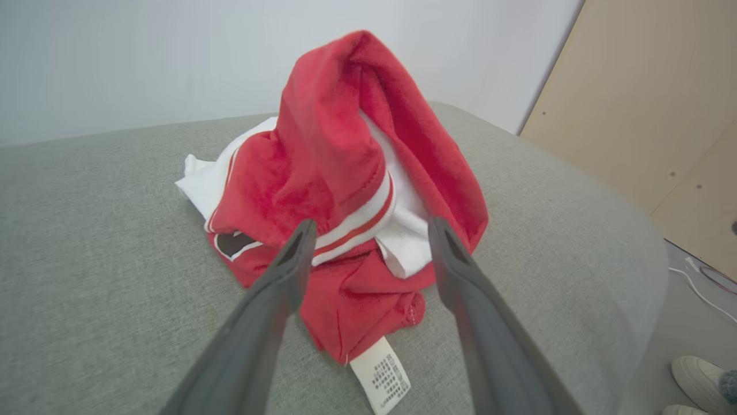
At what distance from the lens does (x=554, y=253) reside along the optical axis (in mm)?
265

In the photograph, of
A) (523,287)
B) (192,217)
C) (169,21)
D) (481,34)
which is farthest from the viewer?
(481,34)

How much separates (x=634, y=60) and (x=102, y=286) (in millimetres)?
1225

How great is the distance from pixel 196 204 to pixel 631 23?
1.179 m

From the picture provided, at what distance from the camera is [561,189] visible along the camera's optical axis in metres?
0.370

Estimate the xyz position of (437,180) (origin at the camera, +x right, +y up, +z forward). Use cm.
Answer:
(4.0, 2.2, 16.1)

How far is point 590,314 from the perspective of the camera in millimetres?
226

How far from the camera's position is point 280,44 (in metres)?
0.489

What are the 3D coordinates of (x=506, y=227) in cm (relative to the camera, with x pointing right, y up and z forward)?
(13.7, -1.0, 27.2)

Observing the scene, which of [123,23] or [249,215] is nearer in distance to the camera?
[249,215]

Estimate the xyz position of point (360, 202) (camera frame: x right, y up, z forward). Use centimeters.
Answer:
(-0.3, 0.7, 11.5)

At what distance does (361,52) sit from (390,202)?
6.4 centimetres

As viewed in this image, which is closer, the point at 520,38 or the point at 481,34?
the point at 481,34

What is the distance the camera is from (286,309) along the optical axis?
0.079 m

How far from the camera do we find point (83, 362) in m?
0.117

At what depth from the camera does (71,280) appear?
0.459 ft

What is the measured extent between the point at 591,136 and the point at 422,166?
1.103m

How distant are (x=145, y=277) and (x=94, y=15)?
1.365ft

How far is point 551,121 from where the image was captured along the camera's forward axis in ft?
3.356

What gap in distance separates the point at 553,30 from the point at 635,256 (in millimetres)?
1013

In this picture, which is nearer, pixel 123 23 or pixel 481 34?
pixel 123 23

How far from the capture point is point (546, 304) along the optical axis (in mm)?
220

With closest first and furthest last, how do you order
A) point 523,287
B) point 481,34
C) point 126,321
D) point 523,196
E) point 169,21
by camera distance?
point 126,321 < point 523,287 < point 523,196 < point 169,21 < point 481,34
